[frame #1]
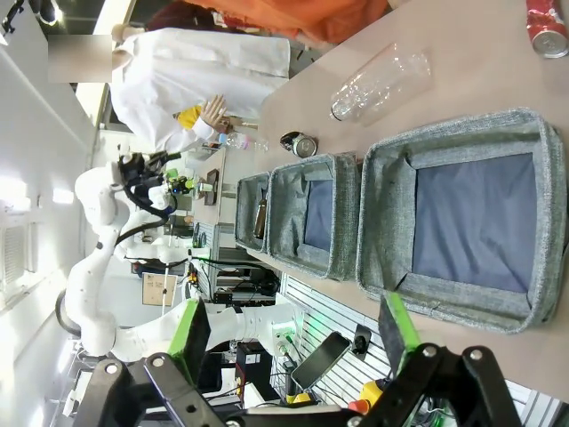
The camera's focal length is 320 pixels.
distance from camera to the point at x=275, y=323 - 104.8 cm
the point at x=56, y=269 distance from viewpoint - 343.4 cm
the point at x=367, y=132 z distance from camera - 60.2 cm
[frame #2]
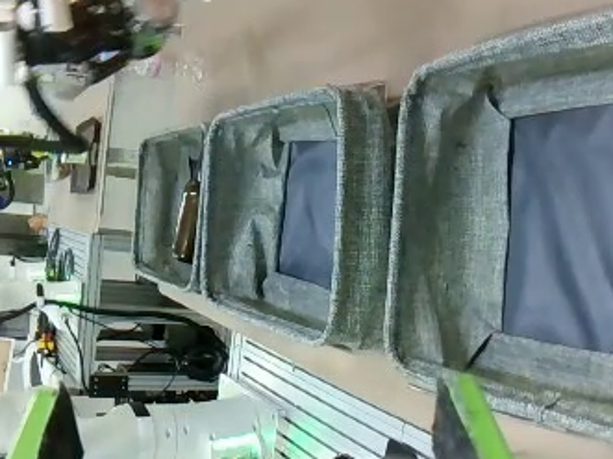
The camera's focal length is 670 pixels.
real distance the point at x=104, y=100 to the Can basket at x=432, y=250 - 217.4 cm
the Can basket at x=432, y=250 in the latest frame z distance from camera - 50.6 cm
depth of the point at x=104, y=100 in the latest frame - 243.8 cm
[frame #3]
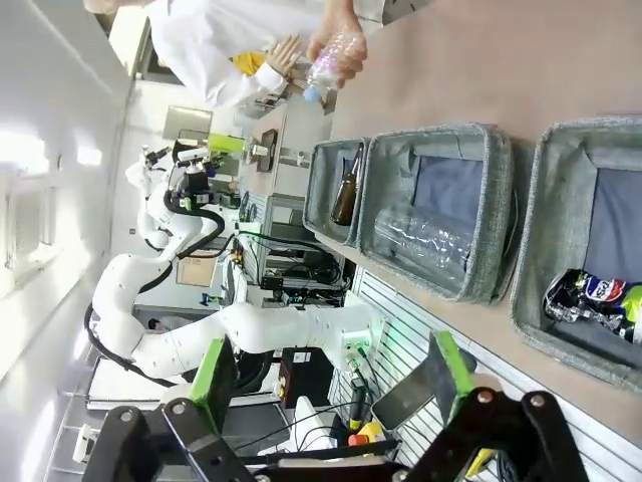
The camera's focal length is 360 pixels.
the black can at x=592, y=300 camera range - 27.6 cm
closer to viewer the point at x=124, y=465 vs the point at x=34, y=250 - the point at x=124, y=465
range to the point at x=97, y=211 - 417.9 cm
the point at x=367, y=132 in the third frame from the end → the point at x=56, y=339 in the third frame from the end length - 442.0 cm
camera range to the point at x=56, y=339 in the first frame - 321.5 cm
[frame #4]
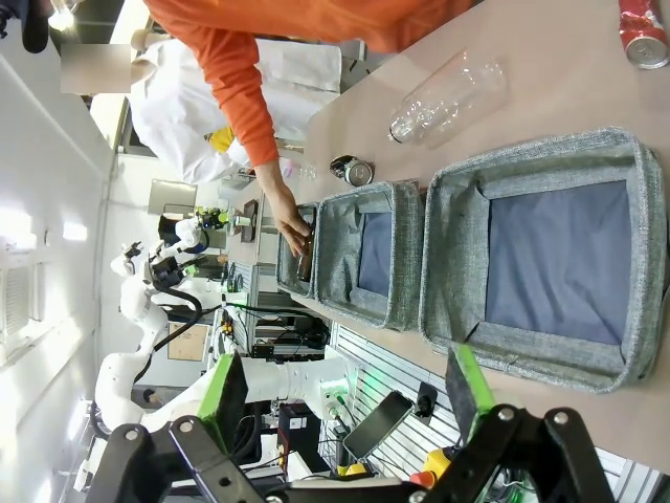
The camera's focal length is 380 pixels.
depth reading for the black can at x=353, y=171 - 77.6 cm
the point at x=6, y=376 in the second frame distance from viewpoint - 303.9 cm
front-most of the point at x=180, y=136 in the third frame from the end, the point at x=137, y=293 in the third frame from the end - the point at x=180, y=136 in the third frame from the end
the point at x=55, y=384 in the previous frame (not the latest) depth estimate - 271.7 cm
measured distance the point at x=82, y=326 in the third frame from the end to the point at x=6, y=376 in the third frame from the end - 101.6 cm
